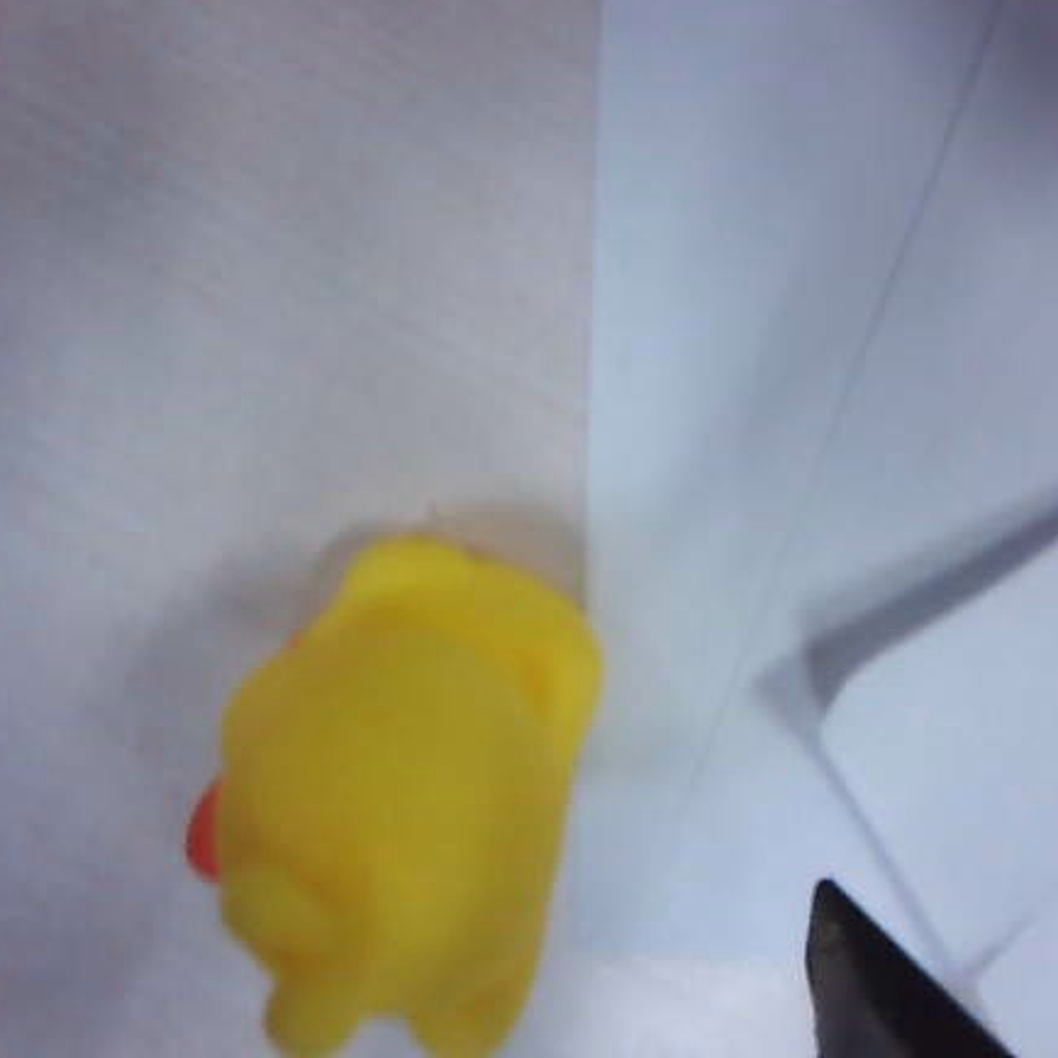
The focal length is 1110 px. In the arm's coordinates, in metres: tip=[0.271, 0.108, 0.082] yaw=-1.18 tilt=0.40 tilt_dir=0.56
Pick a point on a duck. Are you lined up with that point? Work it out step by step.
Duck: pixel (401, 825)
Going straight down, the gripper lands at: (385, 900)
Offset right in the picture ≈ 0.000 m
Offset up in the picture ≈ 0.005 m
Picture right, in the arm's axes = (cos(yaw), sin(yaw)) = (cos(-1.18), sin(-1.18)) = (0.381, -0.925)
Picture up, in the arm's axes = (-sin(yaw), cos(yaw)) = (0.925, 0.381)
Move = offset right × picture right + offset up × picture up = 0.000 × (0.381, -0.925) + 0.005 × (0.925, 0.381) = (0.005, 0.002) m
Target = tip + move = (0.271, 0.108) + (0.005, 0.002) = (0.276, 0.110) m
Length of the move = √(0.005² + 0.002²) = 0.005 m
Lined up (within 0.02 m)? 0.005 < 0.02, so yes
